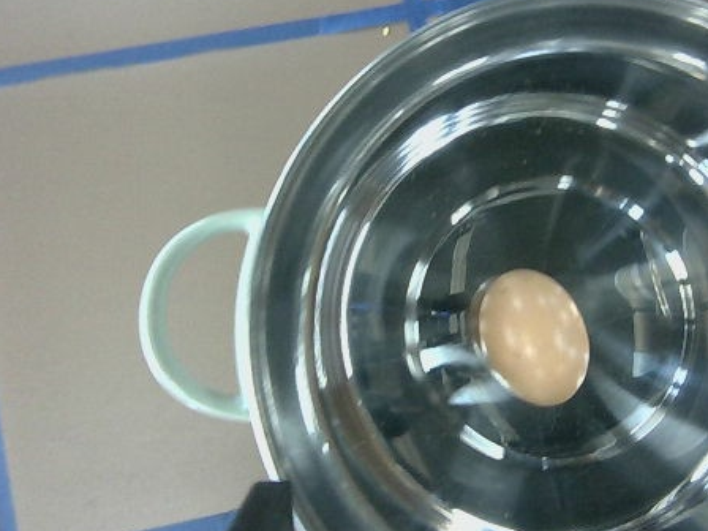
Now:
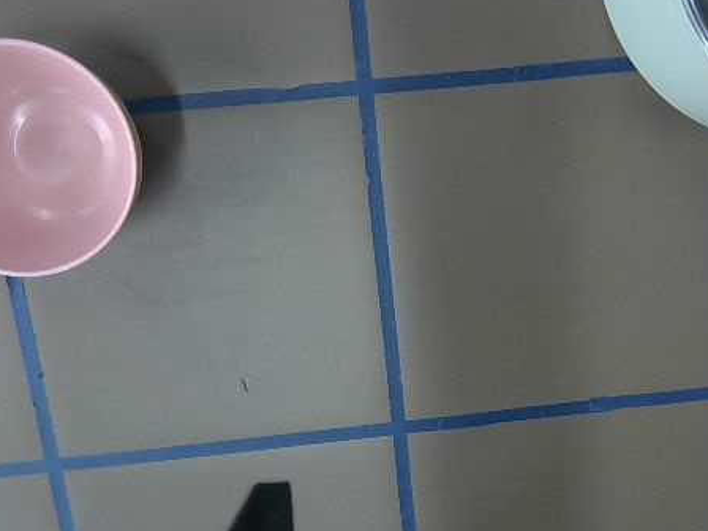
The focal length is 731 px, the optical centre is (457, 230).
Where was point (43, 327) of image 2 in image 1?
out of view
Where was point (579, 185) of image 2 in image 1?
out of view
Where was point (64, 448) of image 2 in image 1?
out of view
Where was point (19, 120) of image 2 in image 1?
out of view
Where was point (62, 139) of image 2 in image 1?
out of view
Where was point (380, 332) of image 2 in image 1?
out of view
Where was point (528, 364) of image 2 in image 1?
out of view
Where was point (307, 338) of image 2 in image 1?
out of view
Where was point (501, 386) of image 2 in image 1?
out of view
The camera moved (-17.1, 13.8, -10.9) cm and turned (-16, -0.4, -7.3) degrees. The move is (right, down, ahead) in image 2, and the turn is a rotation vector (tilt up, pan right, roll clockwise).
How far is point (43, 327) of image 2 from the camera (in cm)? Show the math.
In image 1: out of view, so can't triangulate
Depth by eye: about 48.6 cm
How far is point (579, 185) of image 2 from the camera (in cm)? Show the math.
In image 1: out of view, so can't triangulate
Depth by eye: about 49.3 cm
